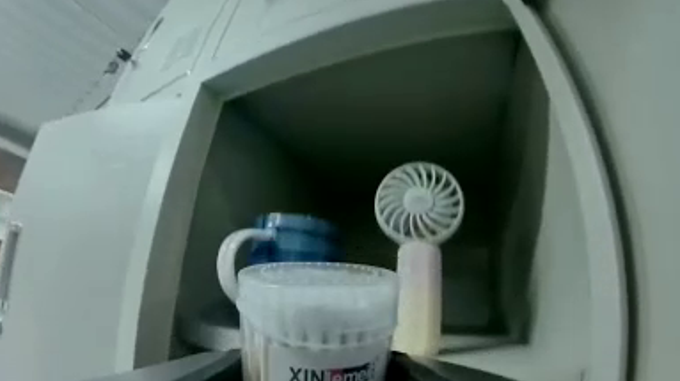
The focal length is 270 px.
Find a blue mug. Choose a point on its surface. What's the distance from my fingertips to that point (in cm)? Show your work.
Where the fingertips would meet: pixel (302, 345), depth ≈ 10.7 cm
Blue mug: pixel (279, 236), depth ≈ 19.7 cm
Ahead = object depth − fingertip depth = 19.7 − 10.7 = 9.0 cm
Right of the fingertips ≈ -2.2 cm
Down from the fingertips ≈ -4.1 cm
Total distance = √(ahead² + right² + down²) = √(9.0² + (-2.2)² + (-4.1)²) = 10.1 cm
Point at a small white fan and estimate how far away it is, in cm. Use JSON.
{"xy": [418, 204], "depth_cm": 17.9}
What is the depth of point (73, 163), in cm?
23.3
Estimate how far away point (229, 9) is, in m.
0.263
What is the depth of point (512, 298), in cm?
25.4
